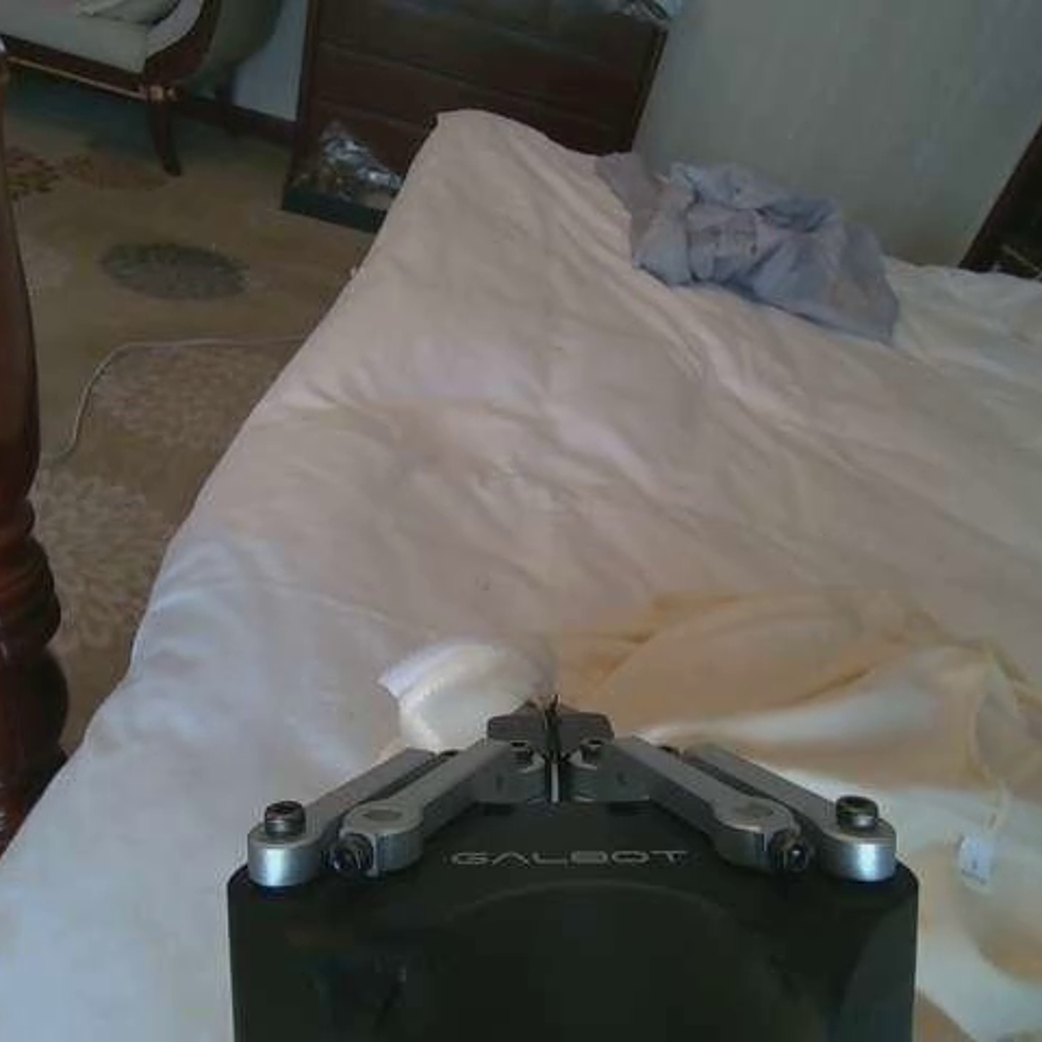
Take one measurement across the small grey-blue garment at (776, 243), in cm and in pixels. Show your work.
Physical size ≈ 42.5 cm
Edge pixels: (623, 203), (885, 273)
Size in the image = sqrt((885 - 623)^2 + (273 - 203)^2) = 271 px
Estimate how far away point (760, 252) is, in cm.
113.7
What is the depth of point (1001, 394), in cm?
112.8
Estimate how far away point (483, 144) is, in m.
1.43
